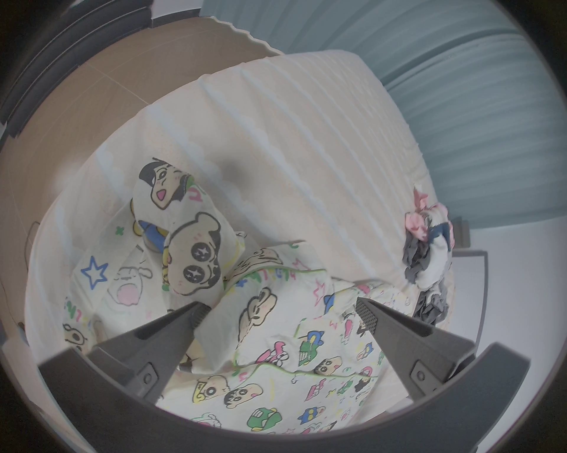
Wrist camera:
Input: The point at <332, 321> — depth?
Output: 18.6 cm
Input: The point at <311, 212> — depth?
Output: 20.0 cm
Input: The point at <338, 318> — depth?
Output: 19.2 cm
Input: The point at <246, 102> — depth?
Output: 17.1 cm
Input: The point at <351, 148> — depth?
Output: 26.9 cm
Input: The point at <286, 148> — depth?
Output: 19.2 cm
